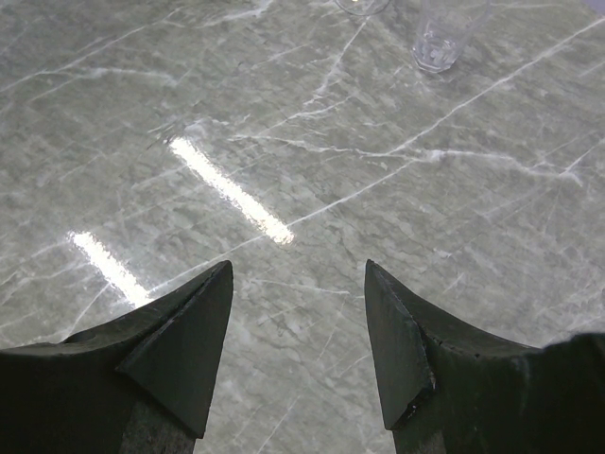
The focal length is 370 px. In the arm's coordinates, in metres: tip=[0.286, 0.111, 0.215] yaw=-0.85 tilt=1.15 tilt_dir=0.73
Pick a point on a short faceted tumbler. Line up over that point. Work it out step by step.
Short faceted tumbler: at (448, 24)
Spot straight below the gripper: (309, 305)
Error right in the image ≈ 0.158 m
Error up in the image ≈ 0.318 m
Image right, in the arm's axes = (cos(yaw), sin(yaw)) = (cos(-0.85), sin(-0.85)) = (0.660, -0.751)
Image up, in the arm's axes = (-sin(yaw), cos(yaw)) = (0.751, 0.660)
Move = error right · image right + error up · image up = 0.158 · (0.660, -0.751) + 0.318 · (0.751, 0.660) = (0.343, 0.091) m
Goal = tip + move = (0.286, 0.111) + (0.343, 0.091) = (0.629, 0.202) m
Distance to move = √(0.343² + 0.091²) = 0.355 m
Lined up to begin with (within 0.02 m)? 0.355 ≥ 0.02, so no
